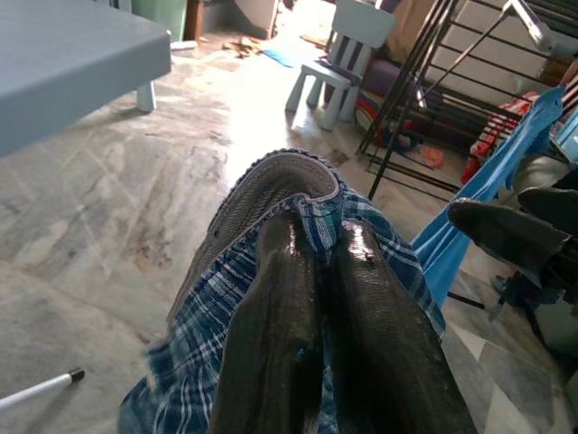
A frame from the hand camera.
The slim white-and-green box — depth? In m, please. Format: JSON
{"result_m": null}

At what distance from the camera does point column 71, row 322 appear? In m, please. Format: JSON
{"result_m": 0.866}

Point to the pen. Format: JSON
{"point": [41, 387]}

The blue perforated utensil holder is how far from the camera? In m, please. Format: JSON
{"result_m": null}

